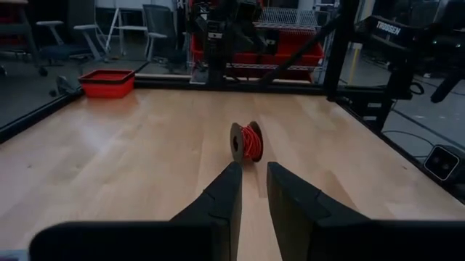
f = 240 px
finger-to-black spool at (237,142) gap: 26.9 cm
